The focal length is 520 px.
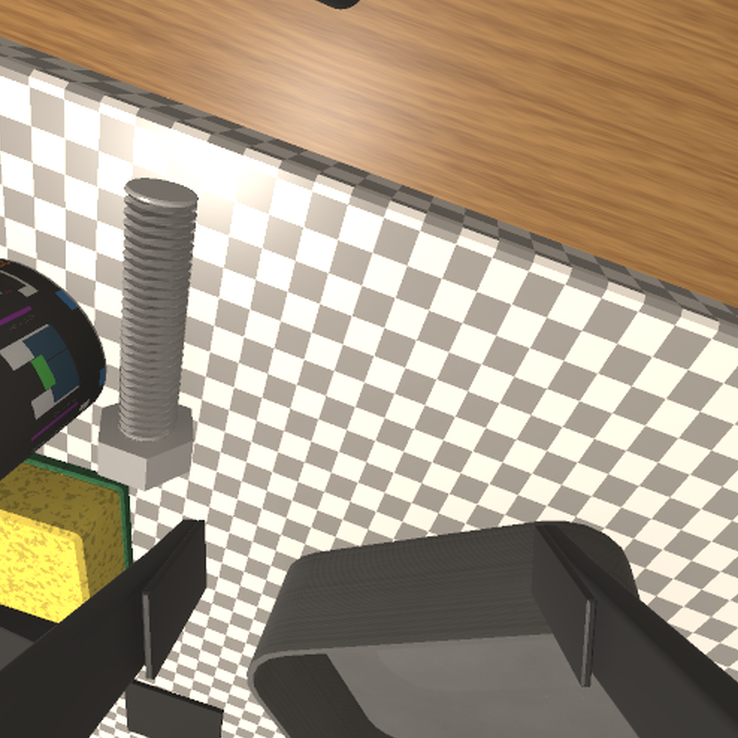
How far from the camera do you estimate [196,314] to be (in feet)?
0.59

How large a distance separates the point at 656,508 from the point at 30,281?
22.9cm

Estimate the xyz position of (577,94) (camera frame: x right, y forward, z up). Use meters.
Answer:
(0.312, 0.769, 0.410)

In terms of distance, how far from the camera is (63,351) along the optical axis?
172mm

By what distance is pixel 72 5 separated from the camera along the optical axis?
2.765 feet

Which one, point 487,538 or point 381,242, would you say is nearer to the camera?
point 381,242

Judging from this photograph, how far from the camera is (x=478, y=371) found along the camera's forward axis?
0.17m

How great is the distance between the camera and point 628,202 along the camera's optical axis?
827 mm

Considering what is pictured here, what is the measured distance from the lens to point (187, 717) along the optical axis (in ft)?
1.06

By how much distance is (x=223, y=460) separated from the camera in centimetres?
21.2

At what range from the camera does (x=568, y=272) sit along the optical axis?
14.9 cm

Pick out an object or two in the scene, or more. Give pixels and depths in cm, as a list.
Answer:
- sponge (42, 538): 20.5 cm
- tile (174, 719): 32.8 cm
- bolt (151, 339): 16.0 cm
- tray (438, 689): 25.5 cm

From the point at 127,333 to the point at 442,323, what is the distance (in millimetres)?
99

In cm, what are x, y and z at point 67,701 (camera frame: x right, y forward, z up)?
(-4.9, 8.4, -5.4)

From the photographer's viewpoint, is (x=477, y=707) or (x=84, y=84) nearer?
(x=84, y=84)

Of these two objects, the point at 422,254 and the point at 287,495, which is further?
the point at 287,495

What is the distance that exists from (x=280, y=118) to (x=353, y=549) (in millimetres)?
829

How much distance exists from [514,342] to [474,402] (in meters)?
0.03
